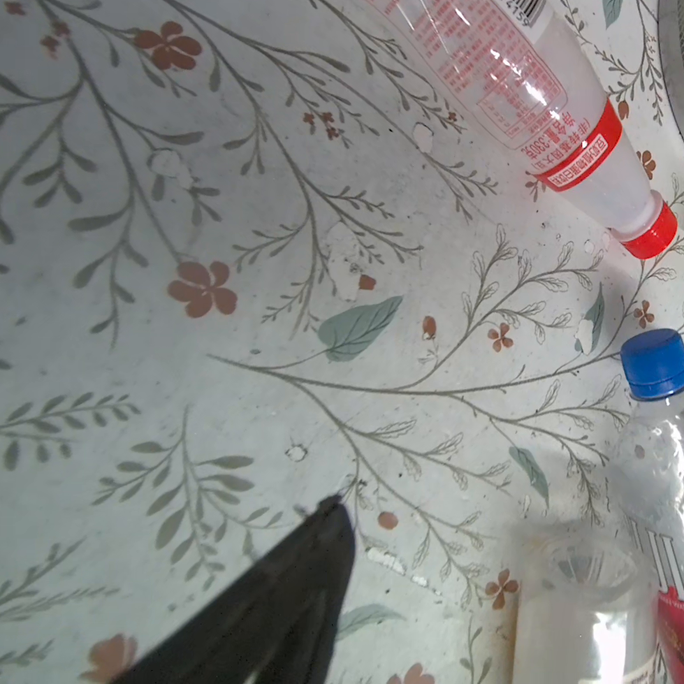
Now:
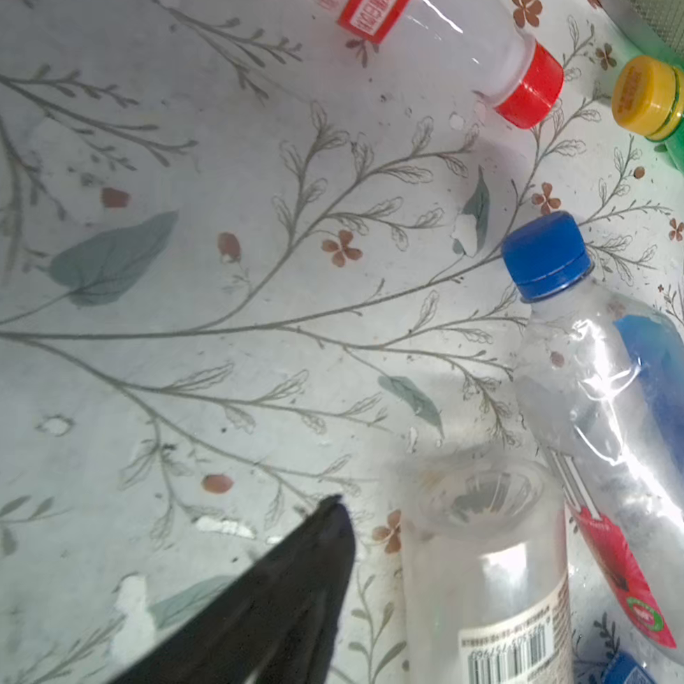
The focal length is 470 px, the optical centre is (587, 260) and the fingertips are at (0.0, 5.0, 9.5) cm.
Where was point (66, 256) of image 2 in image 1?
[330, 321]
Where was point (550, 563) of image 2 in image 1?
[644, 635]
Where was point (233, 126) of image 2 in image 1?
[447, 237]
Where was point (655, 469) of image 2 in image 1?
out of view
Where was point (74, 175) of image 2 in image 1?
[346, 264]
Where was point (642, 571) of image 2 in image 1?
out of view
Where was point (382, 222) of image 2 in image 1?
[530, 319]
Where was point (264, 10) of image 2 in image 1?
[479, 158]
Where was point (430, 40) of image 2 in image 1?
[598, 196]
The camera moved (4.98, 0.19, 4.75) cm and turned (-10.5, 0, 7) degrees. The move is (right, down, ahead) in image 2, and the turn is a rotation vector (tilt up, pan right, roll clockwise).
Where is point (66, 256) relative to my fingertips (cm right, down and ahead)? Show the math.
In image 1: (330, 321)
Lens distortion: small
With the camera's turn undone = (330, 321) rotated by (10.5, 0, -7) degrees = (337, 265)
Disparity in x = 337 - 66 = 271 px
Pixels from centre = 337 - 587 = -250 px
Depth = (focal length * move right - pixels from centre * move ahead) / disparity = (470 * 4.98 - (-250) * 4.75) / 271 = (2340.6 - (-1187.5)) / 271 = 3528.1 / 271 = 13.0 cm
Right of the camera = (x - centre x) * depth / focal length = (66 - 587) * 13.0 / 470 = -14.4 cm
Down from the camera = (y - centre y) * depth / focal length = (256 - 260) * 13.0 / 470 = -0.1 cm
Offset = (right, down, depth) - fingertips = (-14.4, -0.1, 13.0) - (0.0, 5.0, 9.5) = (-14.4, -5.1, 3.5) cm
Would closing now pinch that exact spot? no
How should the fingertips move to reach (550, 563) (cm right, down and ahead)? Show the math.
In image 1: (644, 635)
Lens distortion: small
With the camera's turn undone = (644, 635) rotated by (10.5, 0, -7) degrees = (673, 503)
Disparity in x = 673 - 550 = 123 px
Pixels from centre = 673 - 587 = 86 px
Depth = (focal length * move right - pixels from centre * move ahead) / disparity = (470 * 4.98 - 86 * 4.75) / 123 = (2340.6 - 408.5) / 123 = 1932.1 / 123 = 15.7 cm
Right of the camera ~ -1.2 cm
Down from the camera ~ 9.5 cm
Offset = (right, down, depth) - fingertips = (-1.2, 9.5, 15.7) - (0.0, 5.0, 9.5) = (-1.2, 4.5, 6.2) cm
Would closing now pinch that exact spot? no
